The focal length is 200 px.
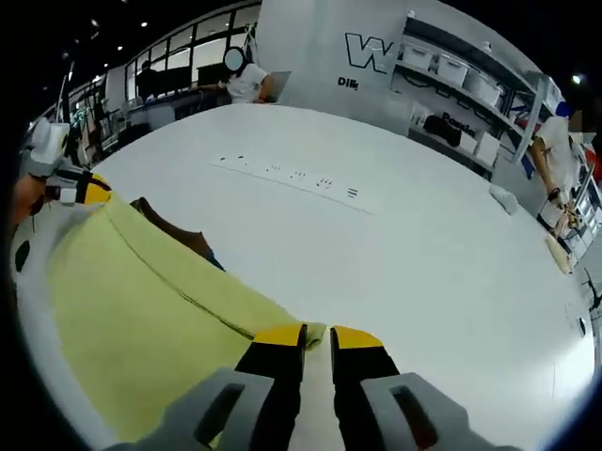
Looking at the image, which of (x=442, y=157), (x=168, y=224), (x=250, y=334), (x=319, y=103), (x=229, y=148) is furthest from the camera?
(x=319, y=103)

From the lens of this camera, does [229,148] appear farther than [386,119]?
No

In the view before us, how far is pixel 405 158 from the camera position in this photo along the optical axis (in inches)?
17.93

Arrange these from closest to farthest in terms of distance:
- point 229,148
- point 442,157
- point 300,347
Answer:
1. point 300,347
2. point 229,148
3. point 442,157

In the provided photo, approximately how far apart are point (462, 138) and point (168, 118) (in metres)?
2.806

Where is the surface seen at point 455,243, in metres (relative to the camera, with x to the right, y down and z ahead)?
(0.210, 0.012, 0.237)

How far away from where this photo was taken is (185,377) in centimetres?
8.8

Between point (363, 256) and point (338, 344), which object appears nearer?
point (338, 344)

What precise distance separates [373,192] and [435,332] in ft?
0.709

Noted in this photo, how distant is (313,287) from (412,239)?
14.5 cm

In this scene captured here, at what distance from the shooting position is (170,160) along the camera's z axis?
0.970 feet

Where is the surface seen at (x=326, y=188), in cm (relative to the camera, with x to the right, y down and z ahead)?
(2.0, -6.7, 27.5)

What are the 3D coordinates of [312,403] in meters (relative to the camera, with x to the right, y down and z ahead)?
(0.000, 0.113, 0.097)

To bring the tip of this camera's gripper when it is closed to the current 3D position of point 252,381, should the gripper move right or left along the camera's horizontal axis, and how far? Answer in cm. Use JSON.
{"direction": "left", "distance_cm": 3.3}

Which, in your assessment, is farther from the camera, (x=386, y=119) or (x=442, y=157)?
(x=386, y=119)

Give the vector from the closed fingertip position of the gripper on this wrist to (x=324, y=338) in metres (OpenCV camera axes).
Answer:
(-0.003, 0.021, 0.005)

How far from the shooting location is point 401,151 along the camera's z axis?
1.608 feet

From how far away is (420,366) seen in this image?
119 millimetres

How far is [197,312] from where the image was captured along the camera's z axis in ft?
0.402

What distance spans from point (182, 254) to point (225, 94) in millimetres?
2225

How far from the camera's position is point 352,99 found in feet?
6.179

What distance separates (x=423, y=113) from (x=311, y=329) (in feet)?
6.435

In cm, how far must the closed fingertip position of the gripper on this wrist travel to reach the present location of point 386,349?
5.9

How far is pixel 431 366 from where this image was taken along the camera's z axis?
118 millimetres

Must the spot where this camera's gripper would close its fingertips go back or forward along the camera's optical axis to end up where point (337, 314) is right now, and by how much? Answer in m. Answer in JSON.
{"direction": "forward", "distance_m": 0.022}

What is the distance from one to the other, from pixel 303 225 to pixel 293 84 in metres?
2.530

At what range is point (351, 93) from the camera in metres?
1.840
